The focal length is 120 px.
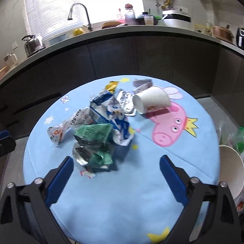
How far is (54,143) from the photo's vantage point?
25.4 centimetres

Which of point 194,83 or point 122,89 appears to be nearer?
point 122,89

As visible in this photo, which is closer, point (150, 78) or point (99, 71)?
point (150, 78)

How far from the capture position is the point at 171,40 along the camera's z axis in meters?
0.698

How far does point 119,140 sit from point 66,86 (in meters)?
0.854

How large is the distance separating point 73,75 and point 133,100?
2.306 ft

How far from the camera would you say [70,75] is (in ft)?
2.554

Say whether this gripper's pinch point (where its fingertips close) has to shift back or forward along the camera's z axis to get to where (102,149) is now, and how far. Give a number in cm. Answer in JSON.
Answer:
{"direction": "forward", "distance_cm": 7.8}

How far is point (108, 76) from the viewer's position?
0.856 metres

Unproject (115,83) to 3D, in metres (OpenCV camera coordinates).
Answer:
(-0.023, -0.133, 0.388)

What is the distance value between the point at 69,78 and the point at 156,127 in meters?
0.811

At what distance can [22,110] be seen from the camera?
0.860 metres

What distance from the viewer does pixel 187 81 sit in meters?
1.001

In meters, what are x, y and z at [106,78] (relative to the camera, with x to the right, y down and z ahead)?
(-0.069, -0.194, 0.486)

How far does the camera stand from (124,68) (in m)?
0.833

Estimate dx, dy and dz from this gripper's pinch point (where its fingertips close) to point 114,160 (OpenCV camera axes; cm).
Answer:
(-1.0, 3.6, 8.9)

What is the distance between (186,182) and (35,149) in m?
0.349

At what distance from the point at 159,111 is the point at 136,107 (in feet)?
0.205

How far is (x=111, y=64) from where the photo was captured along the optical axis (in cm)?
79.6

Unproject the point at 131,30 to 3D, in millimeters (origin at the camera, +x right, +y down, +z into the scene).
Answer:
(71, -647, 620)

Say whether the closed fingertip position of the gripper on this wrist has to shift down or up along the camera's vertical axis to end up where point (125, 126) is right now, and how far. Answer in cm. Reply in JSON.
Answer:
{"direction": "up", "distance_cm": 3.1}

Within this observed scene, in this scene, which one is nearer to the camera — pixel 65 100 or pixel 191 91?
pixel 65 100

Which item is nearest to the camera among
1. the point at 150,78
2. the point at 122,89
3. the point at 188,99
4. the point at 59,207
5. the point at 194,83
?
the point at 59,207

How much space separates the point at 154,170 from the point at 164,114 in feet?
0.498

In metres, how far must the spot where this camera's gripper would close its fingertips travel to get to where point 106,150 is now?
0.087

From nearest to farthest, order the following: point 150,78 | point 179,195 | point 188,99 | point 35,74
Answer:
point 179,195
point 188,99
point 150,78
point 35,74

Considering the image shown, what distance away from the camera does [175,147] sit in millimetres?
217
